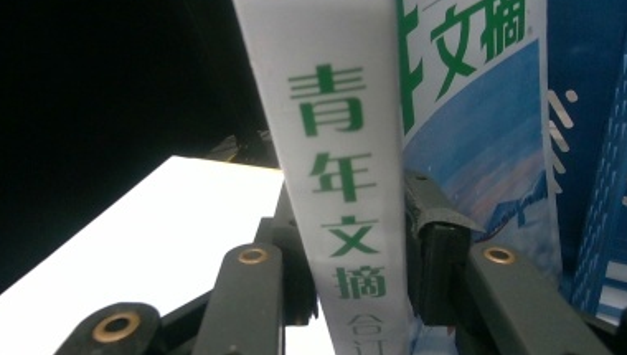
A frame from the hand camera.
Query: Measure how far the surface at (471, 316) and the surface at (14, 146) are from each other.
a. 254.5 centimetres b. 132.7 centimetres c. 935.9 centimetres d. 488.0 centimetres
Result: b
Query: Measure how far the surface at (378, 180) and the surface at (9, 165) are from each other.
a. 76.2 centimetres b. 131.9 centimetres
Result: b
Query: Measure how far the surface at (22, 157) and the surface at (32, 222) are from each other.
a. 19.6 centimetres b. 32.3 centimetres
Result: a
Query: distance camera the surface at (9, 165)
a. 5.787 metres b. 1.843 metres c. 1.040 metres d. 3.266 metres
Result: c
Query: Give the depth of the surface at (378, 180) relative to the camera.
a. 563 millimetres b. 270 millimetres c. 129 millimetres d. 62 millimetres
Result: d
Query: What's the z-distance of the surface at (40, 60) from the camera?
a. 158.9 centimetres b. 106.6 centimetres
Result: b
